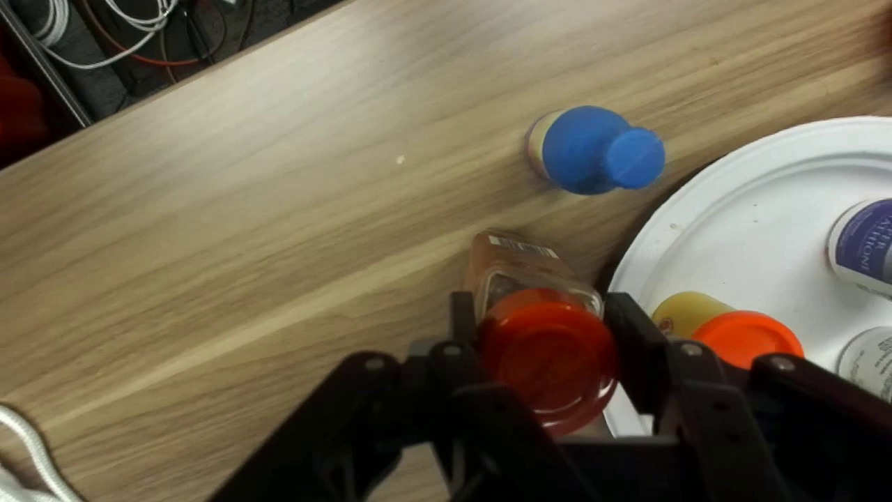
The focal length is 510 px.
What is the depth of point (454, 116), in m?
0.245
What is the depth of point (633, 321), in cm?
14.4
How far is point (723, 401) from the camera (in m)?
0.098
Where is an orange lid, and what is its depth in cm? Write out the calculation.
Pixel: (546, 347)
Opposite edges: (499, 301), (605, 405)
Apparent span = √((605 − 499)² + (405 − 301)²) = 148 px
Real span ≈ 4.4 cm
Depth = focal length × real span ÷ apparent span = 510 × 4.4 ÷ 148 = 15.2 cm
